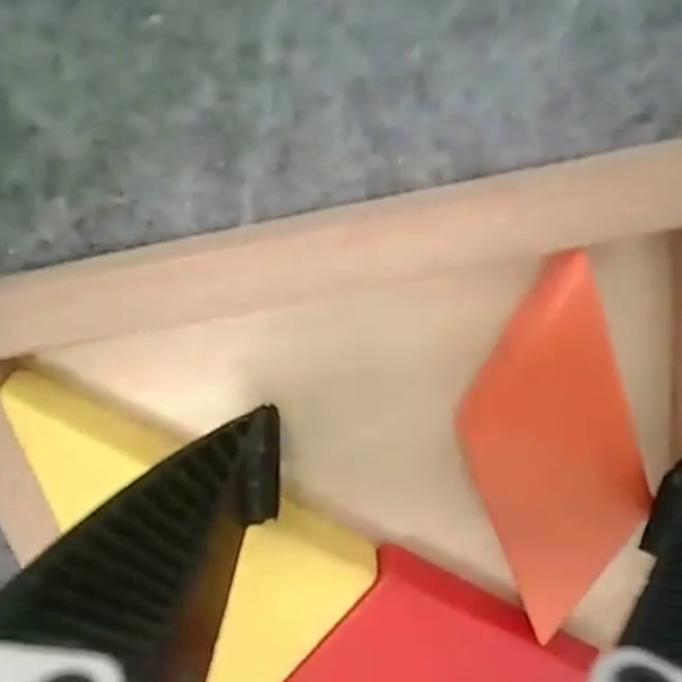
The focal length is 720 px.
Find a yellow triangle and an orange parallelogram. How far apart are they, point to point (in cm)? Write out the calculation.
Yellow triangle: at (75, 457), depth ≈ 13.1 cm
Orange parallelogram: at (558, 424), depth ≈ 13.0 cm
Gap across the image ≈ 8.7 cm
Depth gap = 13.1 − 13.0 = 0.1 cm
Straight-line distance = √(gap across the image² + depth gap²) = √(8.7² + 0.1²) = 8.7 cm
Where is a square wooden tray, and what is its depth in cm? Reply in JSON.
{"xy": [321, 257], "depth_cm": 11.8}
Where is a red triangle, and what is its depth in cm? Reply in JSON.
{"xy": [435, 634], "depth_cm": 15.3}
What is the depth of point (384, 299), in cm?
12.7
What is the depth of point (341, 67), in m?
0.110
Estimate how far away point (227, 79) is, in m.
0.110
